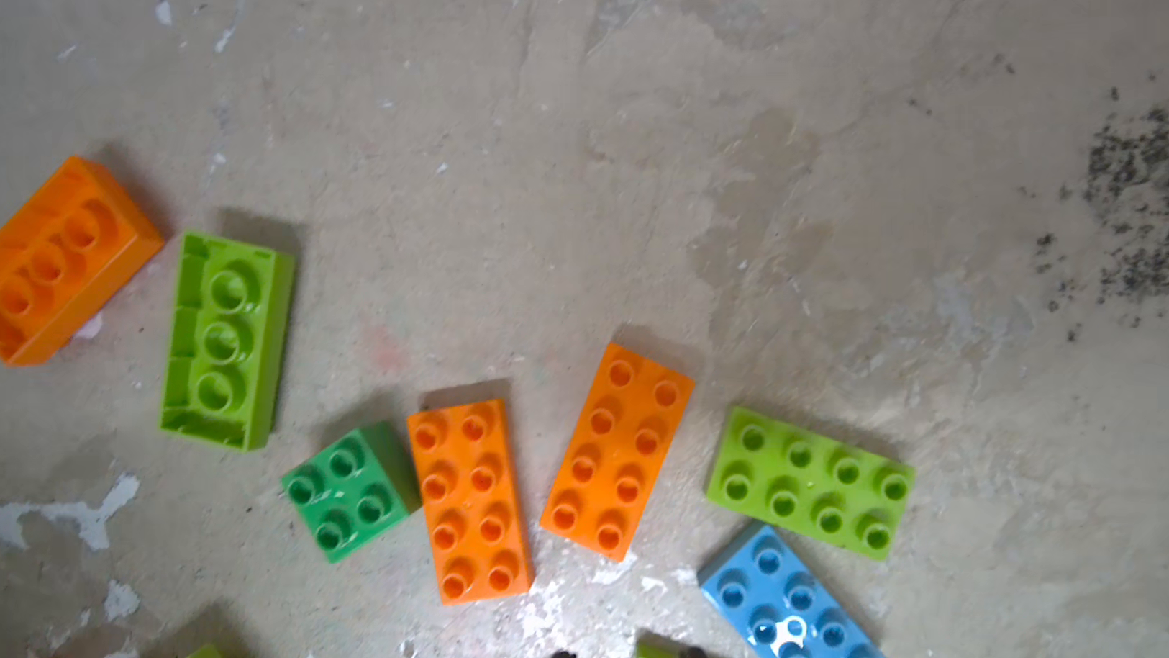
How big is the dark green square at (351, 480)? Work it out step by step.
Physical size ~ 3.1 cm
Edges: (329, 446), (384, 532)
Apparent size = sqrt((384 - 329)**2 + (532 - 446)**2) = 102 px
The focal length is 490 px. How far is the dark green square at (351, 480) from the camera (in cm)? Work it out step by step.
Distance = focal length * physical size / apparent size = 490 * 3.1 / 102 = 14.9 cm
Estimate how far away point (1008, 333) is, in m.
0.166
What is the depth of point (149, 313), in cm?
17.5
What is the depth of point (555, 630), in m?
0.180
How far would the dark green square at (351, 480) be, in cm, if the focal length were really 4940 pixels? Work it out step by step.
Distance = focal length * physical size / apparent size = 4940 * 3.1 / 102 = 150.1 cm
